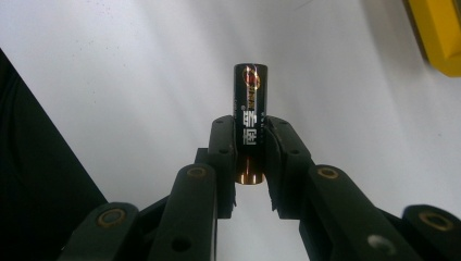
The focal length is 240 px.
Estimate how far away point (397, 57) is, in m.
0.191
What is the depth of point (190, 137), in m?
0.195
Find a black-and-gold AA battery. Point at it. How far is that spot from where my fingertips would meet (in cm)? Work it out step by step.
Where the fingertips would meet: pixel (248, 144), depth: about 11.2 cm
Black-and-gold AA battery: pixel (250, 73), depth: about 9.8 cm
Ahead = object depth - fingertip depth = 9.8 - 11.2 = -1.4 cm
Right of the fingertips: about 0.0 cm
Down from the fingertips: about -3.0 cm
Total distance = sqrt(ahead^2 + right^2 + down^2) = sqrt((-1.4)^2 + 0.0^2 + (-3.0)^2) = 3.3 cm
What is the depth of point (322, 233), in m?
0.062
